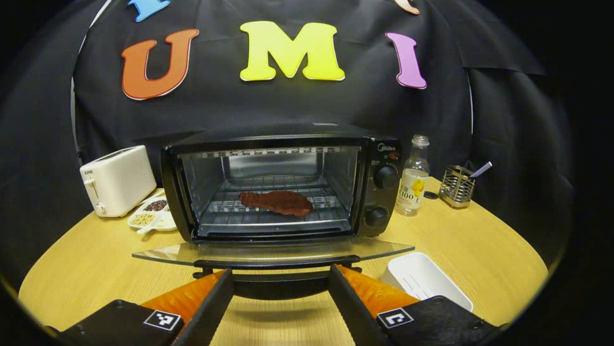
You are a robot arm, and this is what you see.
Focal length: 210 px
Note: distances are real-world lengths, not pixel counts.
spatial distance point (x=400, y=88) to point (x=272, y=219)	67 centimeters
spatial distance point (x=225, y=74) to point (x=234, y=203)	45 centimeters
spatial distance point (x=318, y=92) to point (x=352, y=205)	45 centimeters
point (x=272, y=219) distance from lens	31 centimeters
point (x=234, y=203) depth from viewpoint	35 centimeters
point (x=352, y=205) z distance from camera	29 centimeters
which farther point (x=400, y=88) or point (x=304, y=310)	Point (x=400, y=88)
